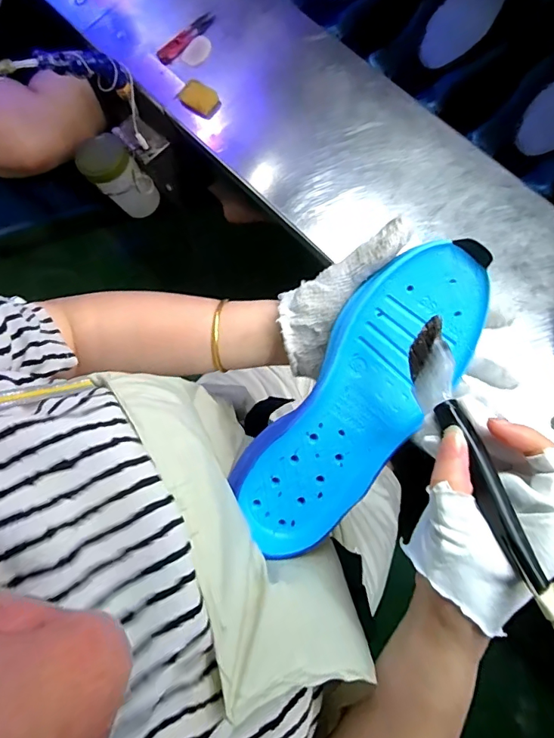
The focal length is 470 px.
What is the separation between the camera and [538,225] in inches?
20.92

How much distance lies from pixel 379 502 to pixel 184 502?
459mm

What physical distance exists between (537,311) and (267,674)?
18.37 inches

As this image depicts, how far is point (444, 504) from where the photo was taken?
242mm

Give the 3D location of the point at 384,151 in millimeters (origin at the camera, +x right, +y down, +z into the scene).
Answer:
(138, -281, 567)

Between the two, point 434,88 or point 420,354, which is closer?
point 420,354

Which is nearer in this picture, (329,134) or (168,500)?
(168,500)

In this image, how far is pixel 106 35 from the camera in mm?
681

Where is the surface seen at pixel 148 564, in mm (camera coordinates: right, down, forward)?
(-56, 84, 216)

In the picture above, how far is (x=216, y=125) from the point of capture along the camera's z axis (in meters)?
0.701

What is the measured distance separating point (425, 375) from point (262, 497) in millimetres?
145

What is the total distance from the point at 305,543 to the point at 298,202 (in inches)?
16.44

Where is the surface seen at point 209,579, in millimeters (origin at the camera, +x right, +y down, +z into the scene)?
(-32, 102, 243)

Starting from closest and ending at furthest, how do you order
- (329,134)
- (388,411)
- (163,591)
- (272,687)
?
(163,591)
(272,687)
(388,411)
(329,134)

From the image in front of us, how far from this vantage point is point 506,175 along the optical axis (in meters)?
0.546

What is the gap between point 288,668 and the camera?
0.248 metres

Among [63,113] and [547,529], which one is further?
[63,113]

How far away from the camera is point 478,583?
241 millimetres

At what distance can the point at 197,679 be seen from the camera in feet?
0.742

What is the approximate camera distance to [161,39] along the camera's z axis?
656 millimetres

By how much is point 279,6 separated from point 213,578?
2.422 feet

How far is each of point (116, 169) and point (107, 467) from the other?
60.9 centimetres

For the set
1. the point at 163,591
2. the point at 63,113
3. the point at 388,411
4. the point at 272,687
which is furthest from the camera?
the point at 63,113
